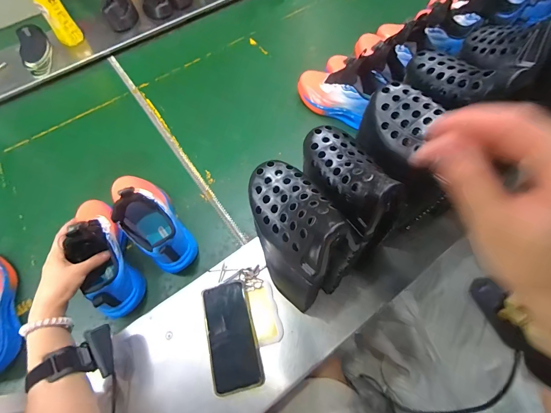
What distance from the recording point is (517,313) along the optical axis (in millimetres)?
207

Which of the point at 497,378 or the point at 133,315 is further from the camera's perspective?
the point at 497,378

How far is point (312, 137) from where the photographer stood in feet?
1.148

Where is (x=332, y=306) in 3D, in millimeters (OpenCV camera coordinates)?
(100, 174, 494)

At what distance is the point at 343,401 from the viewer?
532mm

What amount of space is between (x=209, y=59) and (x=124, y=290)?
2.441 ft

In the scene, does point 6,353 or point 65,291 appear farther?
point 6,353

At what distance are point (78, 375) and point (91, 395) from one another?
0.032 meters

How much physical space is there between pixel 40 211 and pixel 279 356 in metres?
0.628

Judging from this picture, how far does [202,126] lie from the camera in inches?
29.45

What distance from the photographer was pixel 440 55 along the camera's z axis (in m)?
0.386

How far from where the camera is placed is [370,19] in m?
0.961

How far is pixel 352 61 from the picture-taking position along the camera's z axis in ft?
2.069

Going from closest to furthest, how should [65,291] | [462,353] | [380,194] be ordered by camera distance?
[380,194]
[65,291]
[462,353]

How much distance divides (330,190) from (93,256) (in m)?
0.411

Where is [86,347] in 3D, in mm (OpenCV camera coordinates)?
(-276, 206, 413)

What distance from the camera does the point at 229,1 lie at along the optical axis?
100.9 centimetres

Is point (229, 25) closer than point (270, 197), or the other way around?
point (270, 197)

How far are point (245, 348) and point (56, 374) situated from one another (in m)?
0.249

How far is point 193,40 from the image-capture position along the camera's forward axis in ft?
3.046

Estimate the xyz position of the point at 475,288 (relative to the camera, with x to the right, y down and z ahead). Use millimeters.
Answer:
(194, 79, 274)

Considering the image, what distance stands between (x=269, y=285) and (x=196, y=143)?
412mm

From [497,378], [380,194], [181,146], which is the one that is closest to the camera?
[380,194]
